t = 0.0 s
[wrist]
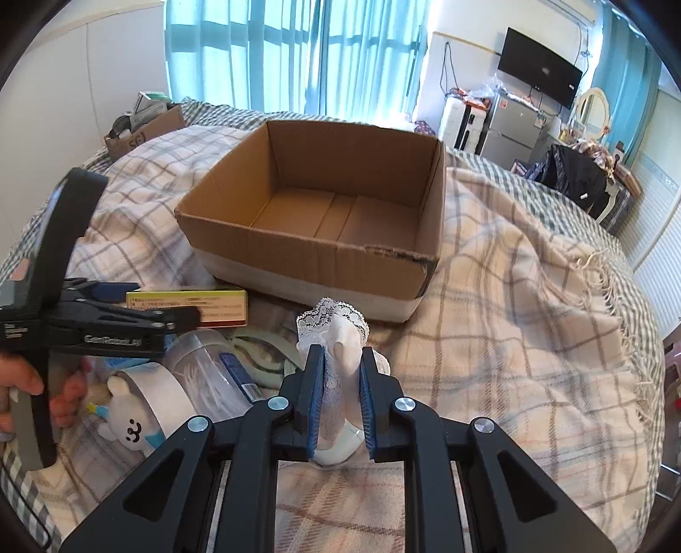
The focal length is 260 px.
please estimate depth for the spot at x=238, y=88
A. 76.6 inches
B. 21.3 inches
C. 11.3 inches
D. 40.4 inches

D

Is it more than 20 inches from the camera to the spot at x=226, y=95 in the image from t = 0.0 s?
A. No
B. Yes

B

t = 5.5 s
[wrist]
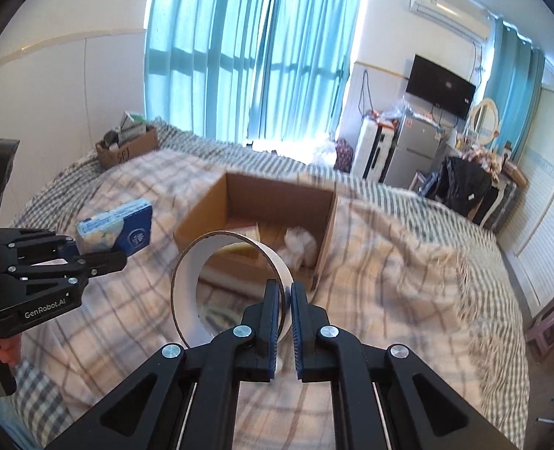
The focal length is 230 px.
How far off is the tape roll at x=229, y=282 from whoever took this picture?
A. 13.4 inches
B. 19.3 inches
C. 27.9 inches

A

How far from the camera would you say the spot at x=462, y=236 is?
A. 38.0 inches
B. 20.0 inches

B

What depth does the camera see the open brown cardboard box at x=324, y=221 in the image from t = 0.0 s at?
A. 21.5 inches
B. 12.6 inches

B

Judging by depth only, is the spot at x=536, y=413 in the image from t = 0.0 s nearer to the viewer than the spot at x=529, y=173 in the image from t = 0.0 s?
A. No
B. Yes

B

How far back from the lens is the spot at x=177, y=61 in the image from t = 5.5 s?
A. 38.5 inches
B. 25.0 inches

A

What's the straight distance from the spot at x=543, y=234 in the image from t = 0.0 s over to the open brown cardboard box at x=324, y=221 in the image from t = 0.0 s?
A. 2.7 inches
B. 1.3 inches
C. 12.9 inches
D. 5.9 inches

C

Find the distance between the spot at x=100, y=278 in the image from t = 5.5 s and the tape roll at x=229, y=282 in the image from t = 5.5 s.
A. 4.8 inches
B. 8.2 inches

B

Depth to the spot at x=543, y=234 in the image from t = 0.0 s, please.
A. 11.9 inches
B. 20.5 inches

A

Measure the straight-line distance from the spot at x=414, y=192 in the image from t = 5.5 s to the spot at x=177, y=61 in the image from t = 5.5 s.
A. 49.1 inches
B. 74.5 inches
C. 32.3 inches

B

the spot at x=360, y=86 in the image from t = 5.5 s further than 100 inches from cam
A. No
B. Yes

A

